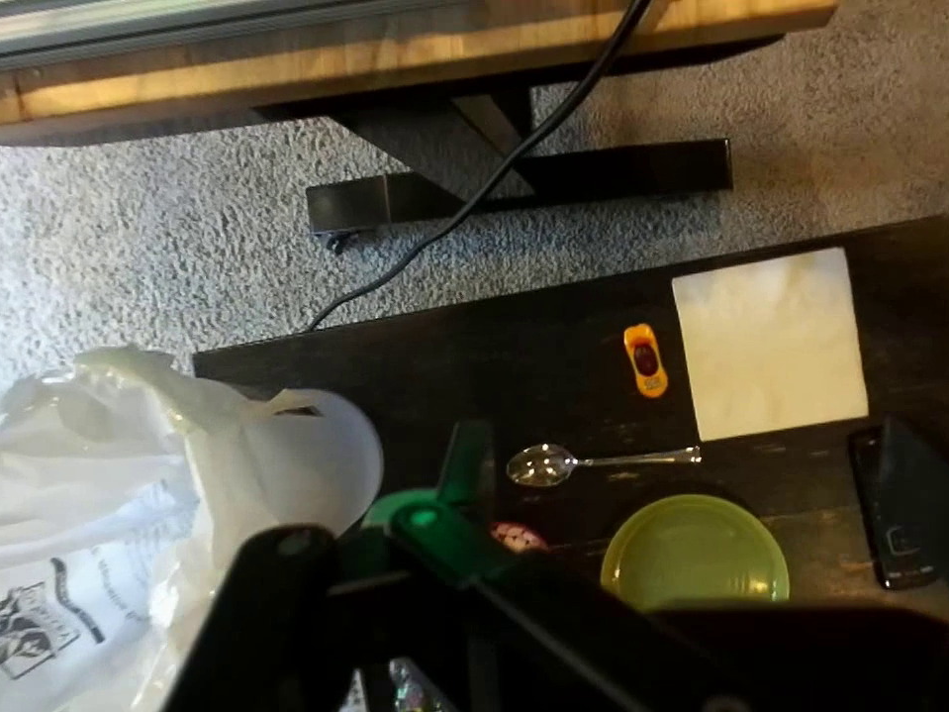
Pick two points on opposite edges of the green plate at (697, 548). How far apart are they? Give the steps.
Real size ~ 17.3 cm
Opposite edges: (604, 556), (778, 544)
Size in pixels = sqrt((778 - 604)**2 + (556 - 544)**2) = 174 px
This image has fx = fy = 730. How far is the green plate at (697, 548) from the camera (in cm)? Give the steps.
Distance from the camera = focal length * real size / size in pixels = 730 * 17.3 / 174 = 72.6 cm
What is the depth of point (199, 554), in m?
0.45
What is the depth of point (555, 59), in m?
0.43
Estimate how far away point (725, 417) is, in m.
0.73
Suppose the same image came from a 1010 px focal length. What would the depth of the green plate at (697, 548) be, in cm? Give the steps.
Distance from the camera = focal length * real size / size in pixels = 1010 * 17.3 / 174 = 100.4 cm
